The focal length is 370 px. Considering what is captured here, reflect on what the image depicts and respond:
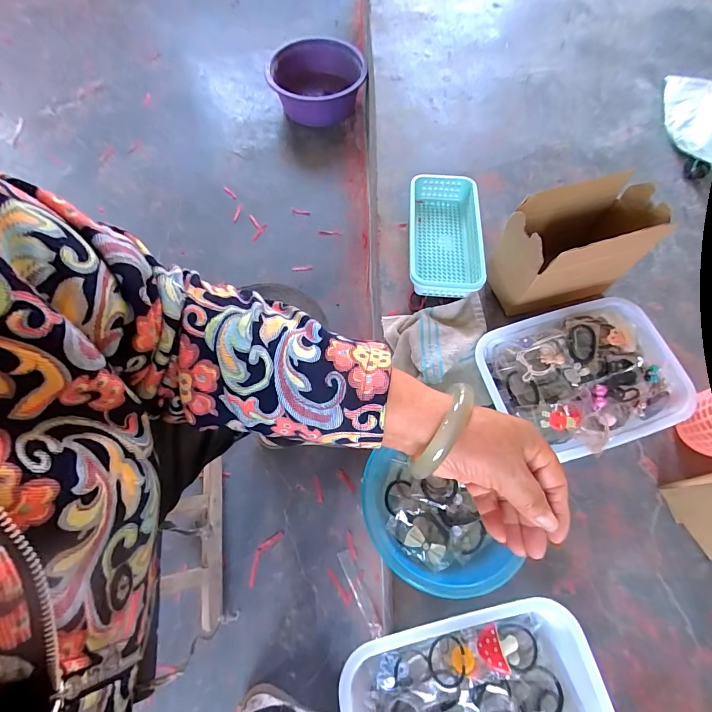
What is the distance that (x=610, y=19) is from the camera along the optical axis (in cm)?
101.6

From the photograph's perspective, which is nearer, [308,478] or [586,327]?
[586,327]

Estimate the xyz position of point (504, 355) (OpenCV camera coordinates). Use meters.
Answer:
(0.234, 0.000, 0.589)

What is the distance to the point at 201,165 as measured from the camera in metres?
1.088

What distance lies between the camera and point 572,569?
52.7cm

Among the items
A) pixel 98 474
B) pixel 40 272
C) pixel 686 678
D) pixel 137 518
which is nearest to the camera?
pixel 40 272

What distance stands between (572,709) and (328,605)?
1.254ft

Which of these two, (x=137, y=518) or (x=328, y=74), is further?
(x=328, y=74)

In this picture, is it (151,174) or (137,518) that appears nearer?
(137,518)

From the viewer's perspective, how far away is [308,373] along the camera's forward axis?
0.261m

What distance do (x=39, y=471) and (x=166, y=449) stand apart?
198mm

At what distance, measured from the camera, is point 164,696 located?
2.011 feet

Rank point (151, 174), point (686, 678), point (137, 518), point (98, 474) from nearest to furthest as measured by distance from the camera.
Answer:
point (98, 474) < point (137, 518) < point (686, 678) < point (151, 174)

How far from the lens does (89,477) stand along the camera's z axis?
20.0 centimetres

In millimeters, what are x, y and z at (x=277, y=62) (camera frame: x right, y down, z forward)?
(-251, -942, 1200)

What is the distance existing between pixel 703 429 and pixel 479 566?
37.3 centimetres

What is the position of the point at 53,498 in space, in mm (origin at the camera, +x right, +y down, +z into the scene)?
(-144, 68, 178)

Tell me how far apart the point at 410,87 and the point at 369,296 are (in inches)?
20.62

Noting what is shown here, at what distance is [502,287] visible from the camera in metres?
0.639

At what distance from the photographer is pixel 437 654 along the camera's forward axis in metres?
0.472

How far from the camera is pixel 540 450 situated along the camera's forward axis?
0.259 m

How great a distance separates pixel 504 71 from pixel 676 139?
1.395 ft

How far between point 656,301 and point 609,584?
49.8 cm
